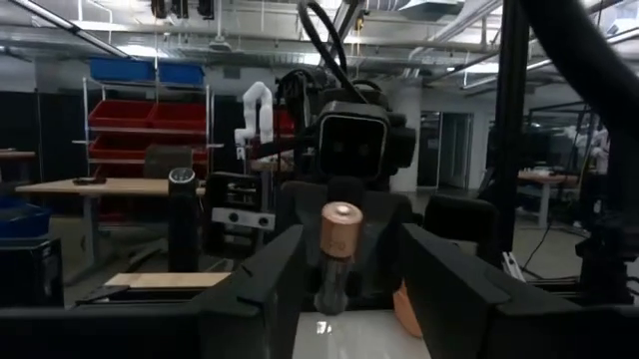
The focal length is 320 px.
Q1. Identify whichever of the point at 432,30 and the point at 249,106 lies farther from the camera.
A1. point at 432,30

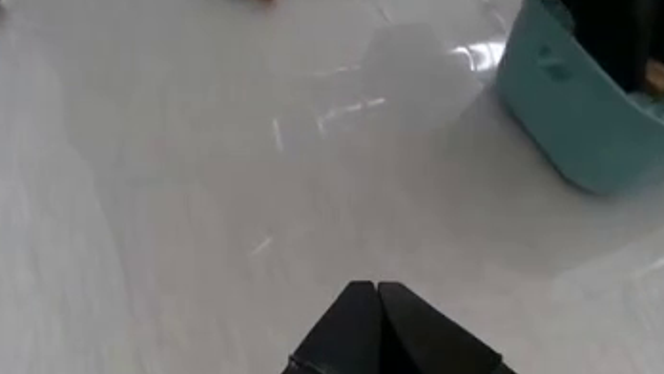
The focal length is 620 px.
Q2. Identify whichever of the point at 25,123 and the point at 514,132 lies farther from the camera.
A2. point at 514,132

